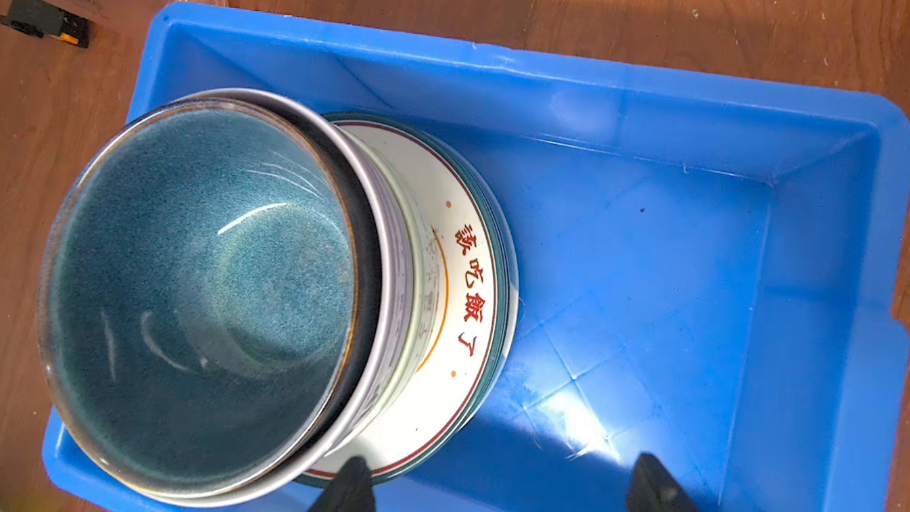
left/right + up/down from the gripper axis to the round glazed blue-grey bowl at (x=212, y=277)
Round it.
Aligning the claw with the round glazed blue-grey bowl at (x=212, y=277) in the gripper frame takes 0.14 m left and 0.04 m down.
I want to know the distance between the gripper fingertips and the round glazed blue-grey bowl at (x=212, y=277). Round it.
About 0.20 m from the round glazed blue-grey bowl at (x=212, y=277).
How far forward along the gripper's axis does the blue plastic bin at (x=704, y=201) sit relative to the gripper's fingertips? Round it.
0.18 m along the approach axis.
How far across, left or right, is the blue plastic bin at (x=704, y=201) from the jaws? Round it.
Estimate: 0.12 m right.
